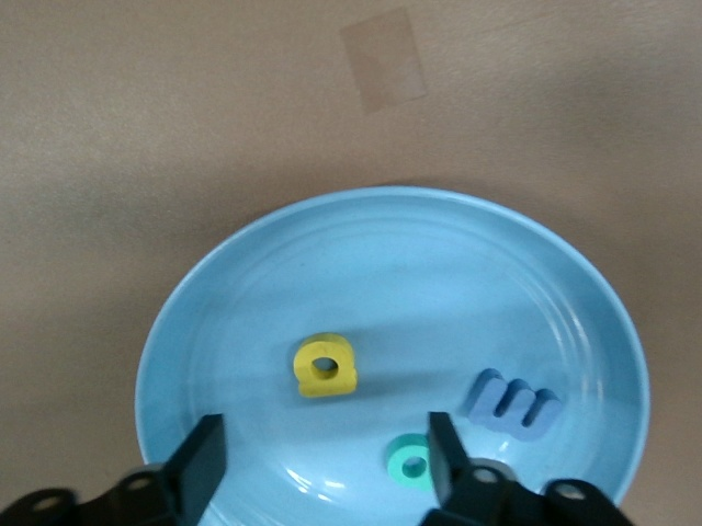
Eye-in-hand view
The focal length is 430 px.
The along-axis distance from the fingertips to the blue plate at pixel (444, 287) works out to 8 mm.
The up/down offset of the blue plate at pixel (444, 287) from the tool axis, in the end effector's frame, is 54 mm up.
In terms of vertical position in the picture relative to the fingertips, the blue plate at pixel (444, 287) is further up.
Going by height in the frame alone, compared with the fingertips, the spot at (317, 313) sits higher.
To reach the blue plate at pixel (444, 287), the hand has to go right.
